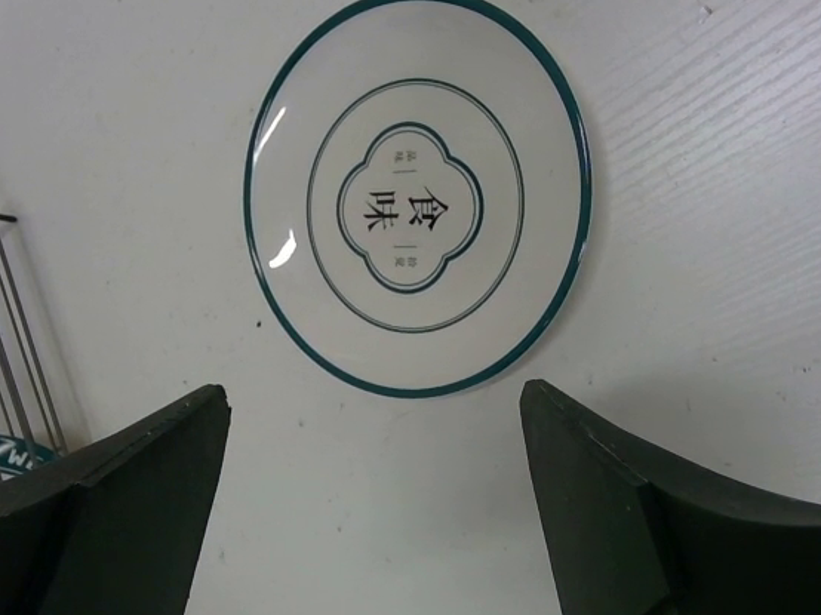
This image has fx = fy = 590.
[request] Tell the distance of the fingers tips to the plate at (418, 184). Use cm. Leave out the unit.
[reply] 15.1
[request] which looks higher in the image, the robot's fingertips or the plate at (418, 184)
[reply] the plate at (418, 184)
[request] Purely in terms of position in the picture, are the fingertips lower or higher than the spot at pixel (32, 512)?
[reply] higher
